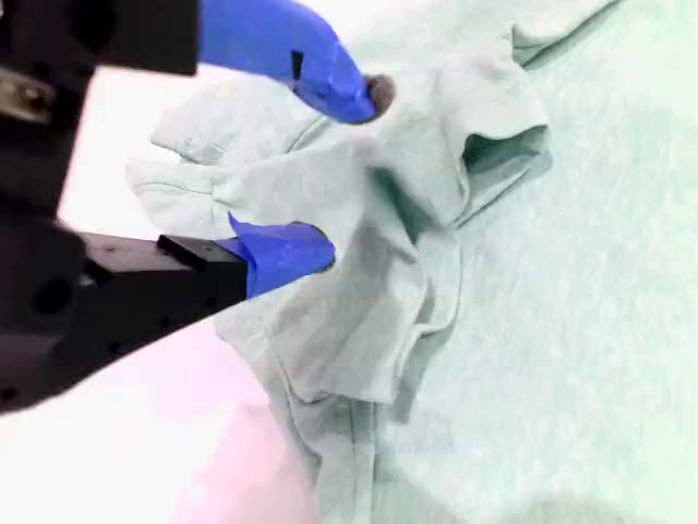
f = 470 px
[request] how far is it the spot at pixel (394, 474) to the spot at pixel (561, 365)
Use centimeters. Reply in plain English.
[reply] The 3D distance between the spot at pixel (394, 474) and the spot at pixel (561, 365) comes to 6.6 centimetres.
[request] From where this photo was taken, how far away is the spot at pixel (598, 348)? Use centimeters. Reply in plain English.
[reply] The camera sees the spot at pixel (598, 348) at a depth of 13.0 centimetres.
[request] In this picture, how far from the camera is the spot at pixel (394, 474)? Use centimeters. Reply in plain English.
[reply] The spot at pixel (394, 474) lies at roughly 15.2 centimetres from the camera.
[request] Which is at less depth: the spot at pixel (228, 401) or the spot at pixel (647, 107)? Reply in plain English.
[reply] Comparing the spot at pixel (228, 401) and the spot at pixel (647, 107), the smaller distance from the camera belongs to the spot at pixel (647, 107).
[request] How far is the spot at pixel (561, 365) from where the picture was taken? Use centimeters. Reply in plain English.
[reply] Seen from the camera, the spot at pixel (561, 365) lies at a depth of 13.4 centimetres.
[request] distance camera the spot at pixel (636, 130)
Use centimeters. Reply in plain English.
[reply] The estimated depth of the spot at pixel (636, 130) from the camera is 14.3 centimetres.
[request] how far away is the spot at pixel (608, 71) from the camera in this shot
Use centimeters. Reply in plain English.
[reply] From where the picture was taken, the spot at pixel (608, 71) is about 15.4 centimetres away.
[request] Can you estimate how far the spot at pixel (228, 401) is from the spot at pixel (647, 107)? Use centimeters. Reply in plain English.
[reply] Measured in 3D, the distance from the spot at pixel (647, 107) to the spot at pixel (228, 401) is 19.6 centimetres.
